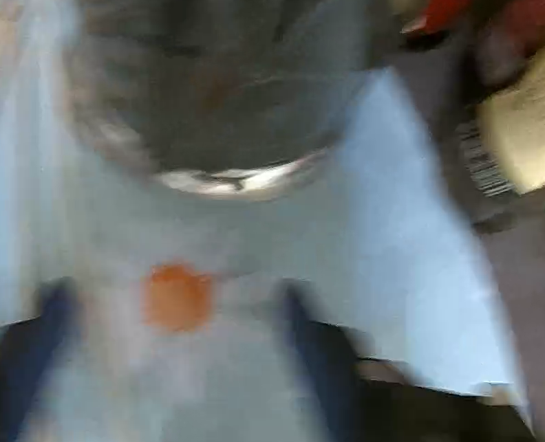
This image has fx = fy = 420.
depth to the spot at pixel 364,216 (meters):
0.16
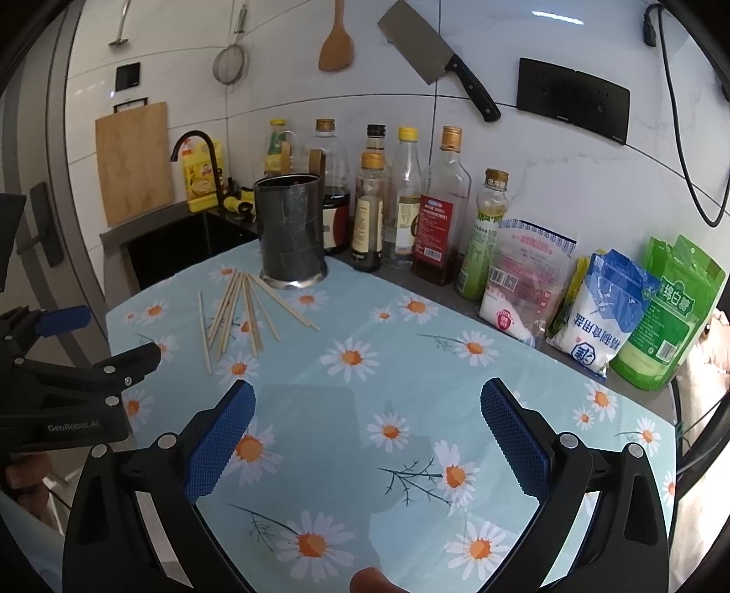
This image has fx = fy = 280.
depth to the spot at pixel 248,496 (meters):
0.18
